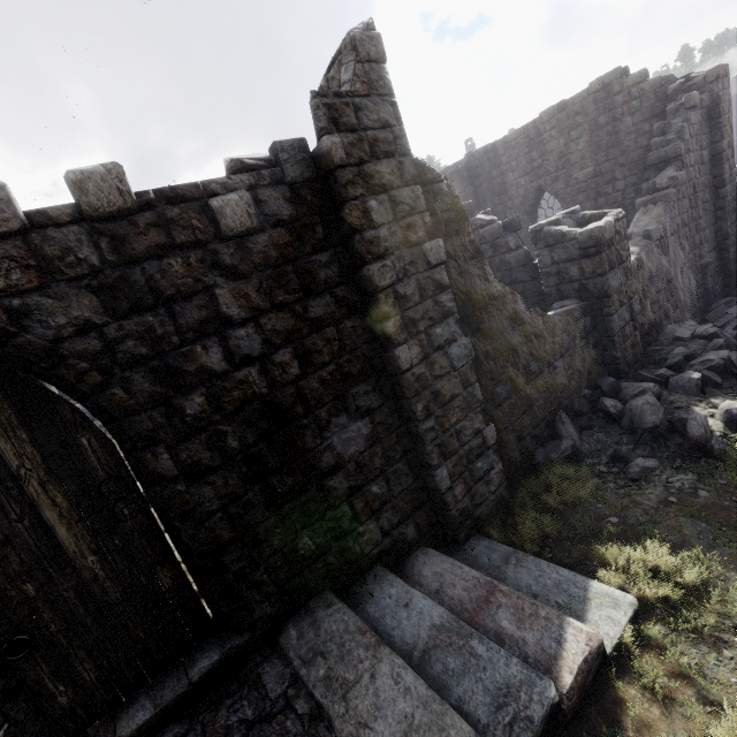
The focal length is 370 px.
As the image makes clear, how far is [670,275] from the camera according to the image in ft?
35.0

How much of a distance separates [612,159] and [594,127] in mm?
1454

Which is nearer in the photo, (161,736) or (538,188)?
(161,736)

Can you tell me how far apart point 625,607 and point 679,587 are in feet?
2.60

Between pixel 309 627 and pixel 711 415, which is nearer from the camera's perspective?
pixel 309 627

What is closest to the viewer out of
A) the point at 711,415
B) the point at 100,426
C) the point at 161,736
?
the point at 161,736

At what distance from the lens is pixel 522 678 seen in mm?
3084

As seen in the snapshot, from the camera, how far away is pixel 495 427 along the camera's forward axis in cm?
616

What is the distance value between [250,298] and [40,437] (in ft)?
7.29

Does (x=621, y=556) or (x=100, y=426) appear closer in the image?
(x=621, y=556)

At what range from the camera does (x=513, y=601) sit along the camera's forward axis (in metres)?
4.00

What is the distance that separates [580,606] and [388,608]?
2067 millimetres

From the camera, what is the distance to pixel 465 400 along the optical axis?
17.6ft

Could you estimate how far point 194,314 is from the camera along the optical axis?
3.62 meters

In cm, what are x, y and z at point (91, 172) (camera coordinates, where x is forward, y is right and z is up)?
(304, -228, 162)

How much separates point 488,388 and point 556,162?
15166 mm

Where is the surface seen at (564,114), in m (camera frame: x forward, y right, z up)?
(15.24, 8.12, 10.50)

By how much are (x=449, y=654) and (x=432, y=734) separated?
2.54 feet

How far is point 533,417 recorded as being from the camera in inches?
269

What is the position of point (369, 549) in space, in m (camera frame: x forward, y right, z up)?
(4.84, 0.01, -2.38)

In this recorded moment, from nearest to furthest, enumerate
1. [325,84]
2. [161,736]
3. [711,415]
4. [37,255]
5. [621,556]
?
[37,255], [161,736], [621,556], [325,84], [711,415]

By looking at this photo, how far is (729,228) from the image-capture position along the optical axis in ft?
42.2

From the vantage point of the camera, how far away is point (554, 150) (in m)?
16.1
